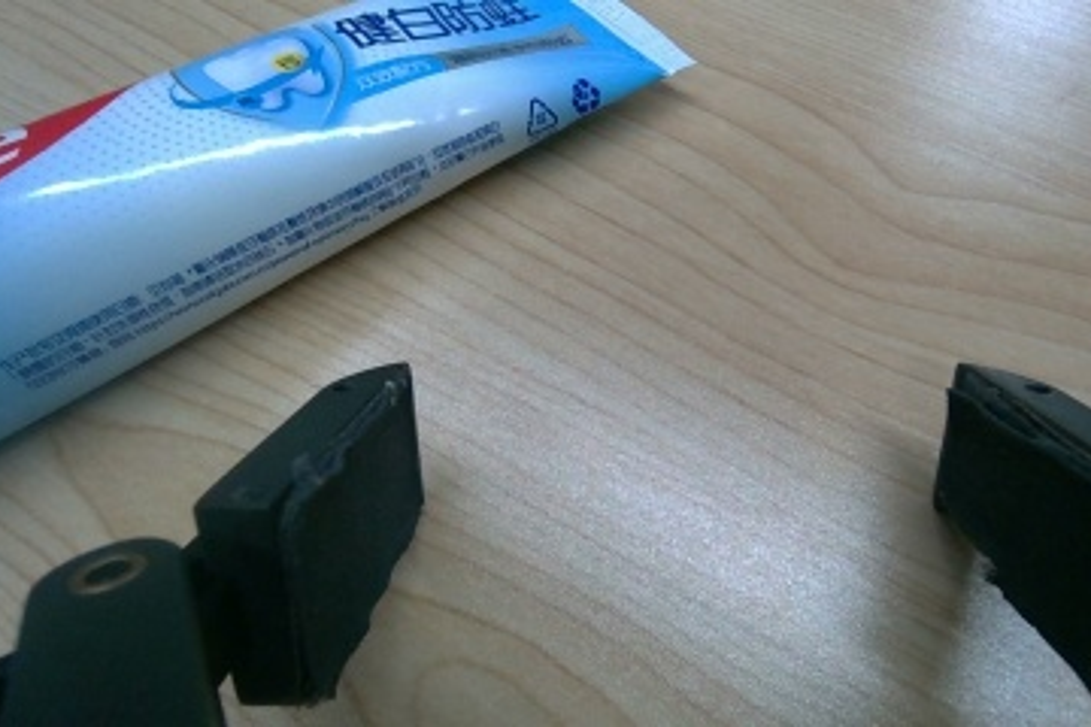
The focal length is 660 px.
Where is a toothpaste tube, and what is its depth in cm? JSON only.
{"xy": [180, 189], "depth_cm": 9.9}
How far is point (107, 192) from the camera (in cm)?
9.5
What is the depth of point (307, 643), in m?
0.060
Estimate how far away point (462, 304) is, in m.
0.121
